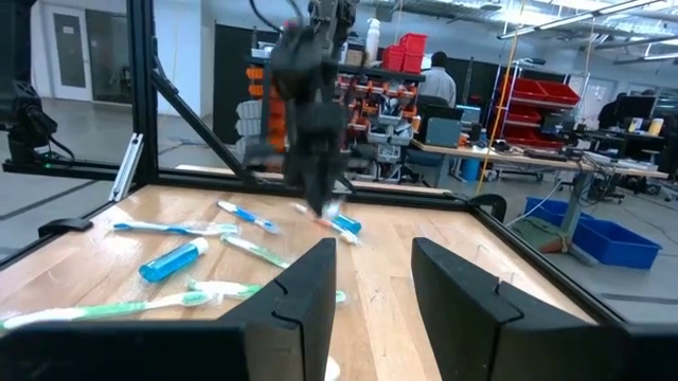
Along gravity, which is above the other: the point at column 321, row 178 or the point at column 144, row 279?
The point at column 321, row 178
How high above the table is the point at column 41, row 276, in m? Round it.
0.00 metres
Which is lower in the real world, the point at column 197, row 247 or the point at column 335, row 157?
The point at column 197, row 247
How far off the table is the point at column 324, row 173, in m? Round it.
0.14 metres
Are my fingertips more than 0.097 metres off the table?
Yes
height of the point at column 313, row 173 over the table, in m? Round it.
0.14 metres
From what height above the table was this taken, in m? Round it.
0.25 metres
